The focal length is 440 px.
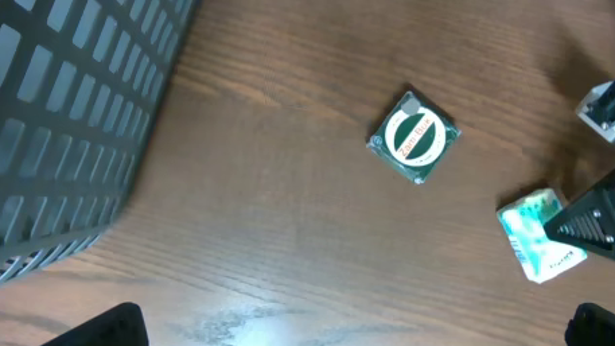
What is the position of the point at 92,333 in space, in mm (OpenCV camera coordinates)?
(-38, 29, 82)

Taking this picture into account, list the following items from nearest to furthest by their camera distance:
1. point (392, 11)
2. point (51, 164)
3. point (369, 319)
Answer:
1. point (51, 164)
2. point (369, 319)
3. point (392, 11)

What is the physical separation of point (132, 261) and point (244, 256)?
0.102m

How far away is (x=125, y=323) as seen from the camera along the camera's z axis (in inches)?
3.63

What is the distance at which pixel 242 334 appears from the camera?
16.16 inches

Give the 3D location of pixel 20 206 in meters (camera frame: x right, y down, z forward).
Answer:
(-0.144, 0.017, 0.235)

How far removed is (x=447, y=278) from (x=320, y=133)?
185mm

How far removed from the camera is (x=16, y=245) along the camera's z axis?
244mm

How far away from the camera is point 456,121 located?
0.422m

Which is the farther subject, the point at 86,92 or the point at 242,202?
the point at 242,202

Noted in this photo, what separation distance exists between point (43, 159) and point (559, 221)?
365mm

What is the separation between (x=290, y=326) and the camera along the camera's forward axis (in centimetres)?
41.0

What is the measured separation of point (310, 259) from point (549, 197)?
9.10 inches

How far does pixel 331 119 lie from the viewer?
42.6 centimetres

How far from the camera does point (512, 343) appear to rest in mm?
402

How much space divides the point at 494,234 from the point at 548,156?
0.319 ft

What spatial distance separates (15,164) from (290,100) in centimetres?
25.1

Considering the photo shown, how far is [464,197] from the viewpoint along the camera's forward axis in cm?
41.6

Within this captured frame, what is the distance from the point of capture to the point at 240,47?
435mm

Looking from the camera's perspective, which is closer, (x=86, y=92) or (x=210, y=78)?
(x=86, y=92)

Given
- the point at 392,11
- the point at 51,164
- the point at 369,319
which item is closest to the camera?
the point at 51,164

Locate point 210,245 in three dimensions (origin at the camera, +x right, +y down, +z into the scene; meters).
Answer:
(-0.089, 0.068, 0.419)
